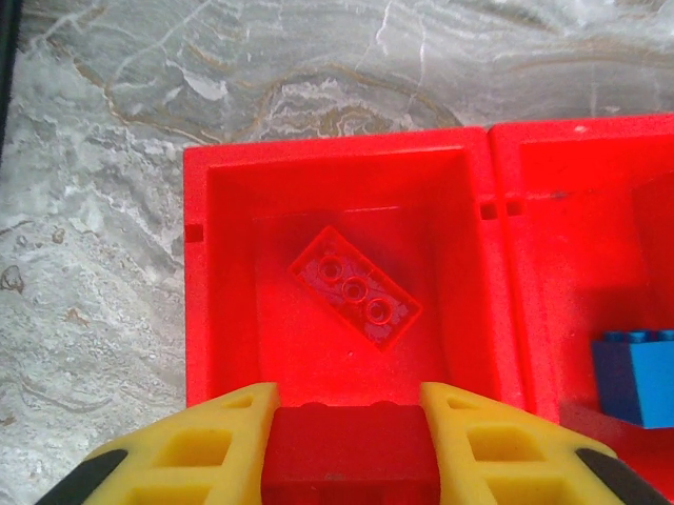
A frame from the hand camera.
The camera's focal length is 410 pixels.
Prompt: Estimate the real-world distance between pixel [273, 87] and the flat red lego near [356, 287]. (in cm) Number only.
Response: 13.4

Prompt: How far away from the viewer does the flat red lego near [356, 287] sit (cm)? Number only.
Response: 20.3

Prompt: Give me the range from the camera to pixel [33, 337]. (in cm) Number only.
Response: 22.5

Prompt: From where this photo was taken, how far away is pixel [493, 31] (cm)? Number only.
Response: 25.6

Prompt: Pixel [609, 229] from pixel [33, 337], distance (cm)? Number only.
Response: 32.7

